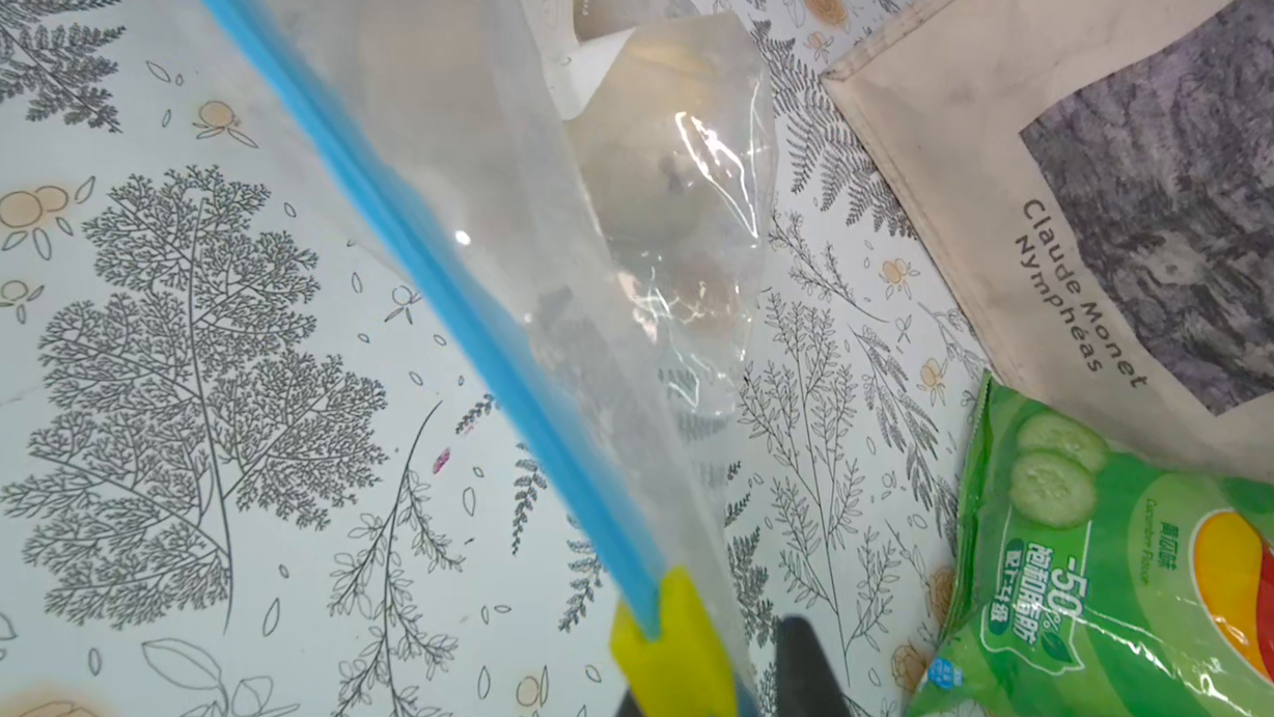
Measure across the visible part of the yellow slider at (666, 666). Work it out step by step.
Physical size ~ 1.1 cm
Edge pixels: (630, 685), (720, 640)
Size in the image = sqrt((720 - 630)**2 + (685 - 640)**2) = 101 px
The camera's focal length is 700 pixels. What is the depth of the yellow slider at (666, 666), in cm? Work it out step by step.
Depth = focal length * physical size / size in the image = 700 * 1.1 / 101 = 7.6 cm
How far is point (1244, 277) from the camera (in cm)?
30.8
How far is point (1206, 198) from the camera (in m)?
0.299
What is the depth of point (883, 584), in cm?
30.7
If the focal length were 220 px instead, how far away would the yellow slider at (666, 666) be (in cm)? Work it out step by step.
Depth = focal length * physical size / size in the image = 220 * 1.1 / 101 = 2.4 cm
